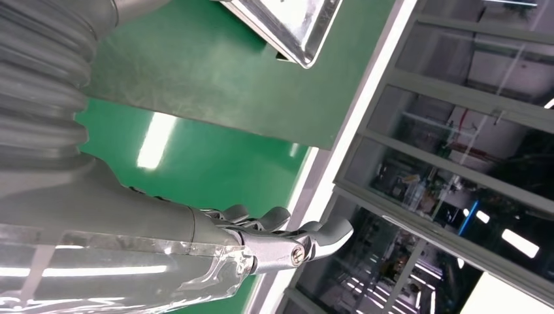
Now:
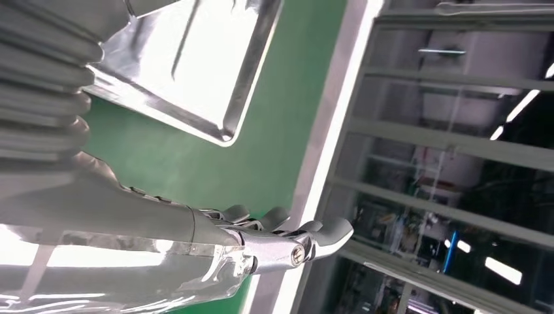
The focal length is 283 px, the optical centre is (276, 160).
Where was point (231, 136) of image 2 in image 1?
[309, 58]
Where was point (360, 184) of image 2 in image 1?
[390, 140]
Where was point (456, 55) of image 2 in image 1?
[524, 8]
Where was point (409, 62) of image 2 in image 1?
[467, 12]
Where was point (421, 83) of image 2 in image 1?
[476, 38]
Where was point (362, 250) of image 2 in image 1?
[382, 204]
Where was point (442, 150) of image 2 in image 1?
[485, 114]
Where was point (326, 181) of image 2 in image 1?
[357, 133]
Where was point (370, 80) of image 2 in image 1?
[420, 30]
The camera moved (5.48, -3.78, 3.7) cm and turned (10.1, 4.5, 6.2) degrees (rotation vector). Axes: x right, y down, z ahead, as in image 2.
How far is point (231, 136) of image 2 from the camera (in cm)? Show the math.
Match in image 1: (309, 58)
Lens distortion: small
Without the rotation = (309, 58) rotated by (-10.1, -4.5, -6.2) degrees = (278, 110)
Disparity in x = 278 - 231 = 47 px
Pixels from centre = 278 - 276 = 2 px
Depth = (focal length * move right - pixels from centre * move ahead) / disparity = (283 * 5.48 - 2 * 3.7) / 47 = (1550.84 - 7.4) / 47 = 1543.44 / 47 = 32.8 cm
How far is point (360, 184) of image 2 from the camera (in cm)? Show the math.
Match in image 1: (390, 140)
Lens distortion: small
Without the rotation = (390, 140) rotated by (-10.1, -4.5, -6.2) degrees = (365, 179)
Disparity in x = 365 - 360 = 5 px, too small to triangulate
Depth ~ 249.2 cm
